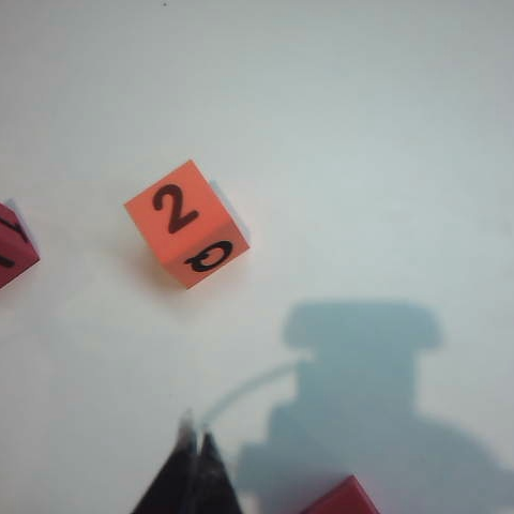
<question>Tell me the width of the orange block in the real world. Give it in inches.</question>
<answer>approximately 1.9 inches</answer>
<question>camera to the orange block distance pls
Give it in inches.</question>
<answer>approximately 11.3 inches</answer>
